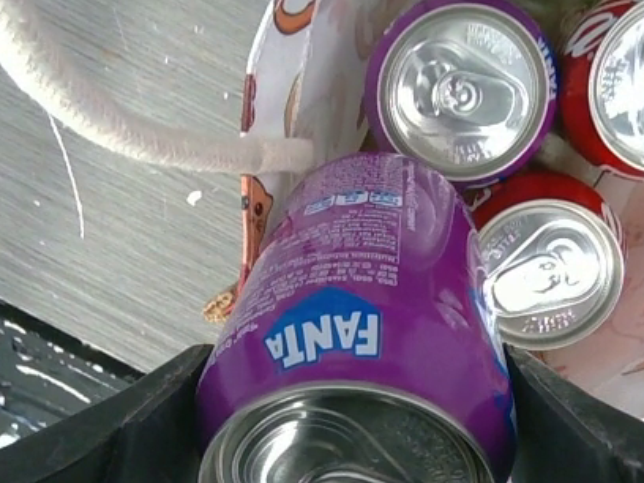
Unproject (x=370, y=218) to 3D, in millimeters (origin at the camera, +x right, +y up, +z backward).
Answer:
(11, 5, -138)

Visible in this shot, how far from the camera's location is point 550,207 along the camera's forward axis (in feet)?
0.654

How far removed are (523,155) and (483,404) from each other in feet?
0.381

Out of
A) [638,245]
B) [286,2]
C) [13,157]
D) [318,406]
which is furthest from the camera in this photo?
[13,157]

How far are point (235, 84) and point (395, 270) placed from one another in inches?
9.06

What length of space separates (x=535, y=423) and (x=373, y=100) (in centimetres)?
12.8

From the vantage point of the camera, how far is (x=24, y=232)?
14.54 inches

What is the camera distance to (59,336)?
15.19 inches

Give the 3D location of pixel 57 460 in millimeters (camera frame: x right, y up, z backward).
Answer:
(-34, -29, -81)

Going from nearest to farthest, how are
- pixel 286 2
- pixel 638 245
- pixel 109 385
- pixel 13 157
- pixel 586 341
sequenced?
pixel 286 2, pixel 586 341, pixel 638 245, pixel 13 157, pixel 109 385

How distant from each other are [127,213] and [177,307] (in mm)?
59

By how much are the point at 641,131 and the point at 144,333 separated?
29.0 centimetres

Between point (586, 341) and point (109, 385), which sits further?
point (109, 385)

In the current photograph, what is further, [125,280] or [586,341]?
[125,280]

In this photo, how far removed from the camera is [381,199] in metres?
0.147

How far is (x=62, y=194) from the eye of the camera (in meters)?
0.359

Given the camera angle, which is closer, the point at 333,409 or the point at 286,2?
the point at 333,409

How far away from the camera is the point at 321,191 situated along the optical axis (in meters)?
0.160

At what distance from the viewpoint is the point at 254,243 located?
18.9cm

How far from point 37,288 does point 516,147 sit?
0.299 meters

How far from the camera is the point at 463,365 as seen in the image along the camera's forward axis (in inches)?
4.19

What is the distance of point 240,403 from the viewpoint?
10.4 centimetres

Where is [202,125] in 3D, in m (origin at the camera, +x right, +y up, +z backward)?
(-0.062, 0.060, -0.334)
